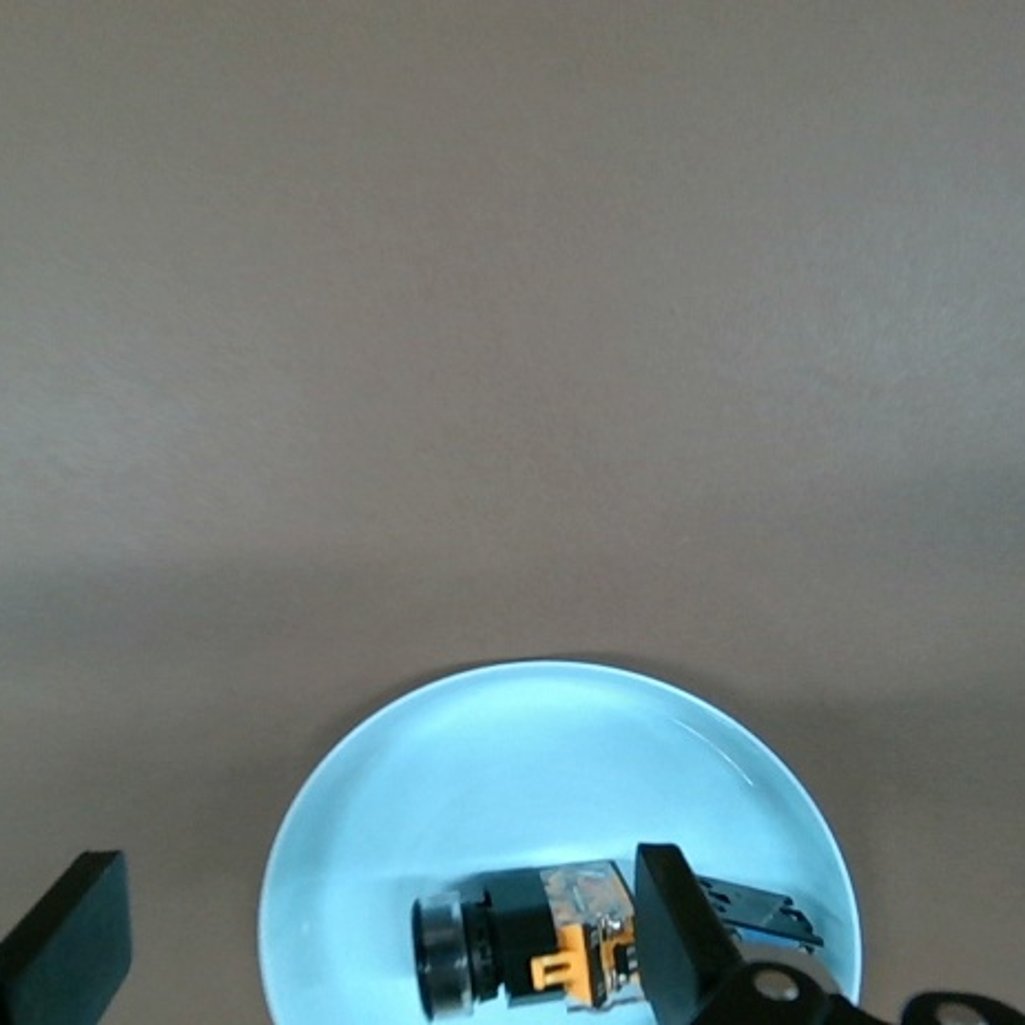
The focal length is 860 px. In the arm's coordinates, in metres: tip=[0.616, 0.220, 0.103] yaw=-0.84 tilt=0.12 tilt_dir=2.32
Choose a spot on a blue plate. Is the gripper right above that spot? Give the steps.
Blue plate: pixel (545, 756)
Going straight down, the gripper lands at: (448, 709)
Error right in the image ~ 0.031 m
Error up in the image ~ -0.015 m
Image right, in the arm's axes = (cos(yaw), sin(yaw)) = (cos(-0.84), sin(-0.84)) = (0.667, -0.745)
Image up, in the arm's axes = (-sin(yaw), cos(yaw)) = (0.745, 0.667)
Move = error right * image right + error up * image up = 0.031 * (0.667, -0.745) + (-0.015) * (0.745, 0.667) = (0.010, -0.033) m
New position = tip + move = (0.616, 0.220) + (0.010, -0.033) = (0.626, 0.187) m
Distance to move = sqrt(0.010**2 + (-0.033)**2) = 0.034 m
Lined up (within 0.02 m)? 0.034 >= 0.02, so no
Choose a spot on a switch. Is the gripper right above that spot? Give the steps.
Switch: pixel (532, 957)
Going straight down, the gripper lands at: (448, 709)
Error right in the image ~ 0.026 m
Error up in the image ~ -0.062 m
Image right, in the arm's axes = (cos(yaw), sin(yaw)) = (cos(-0.84), sin(-0.84)) = (0.667, -0.745)
Image up, in the arm's axes = (-sin(yaw), cos(yaw)) = (0.745, 0.667)
Move = error right * image right + error up * image up = 0.026 * (0.667, -0.745) + (-0.062) * (0.745, 0.667) = (-0.029, -0.061) m
New position = tip + move = (0.616, 0.220) + (-0.029, -0.061) = (0.587, 0.159) m
Distance to move = sqrt((-0.029)**2 + (-0.061)**2) = 0.068 m
Lined up (within 0.02 m)? 0.068 >= 0.02, so no
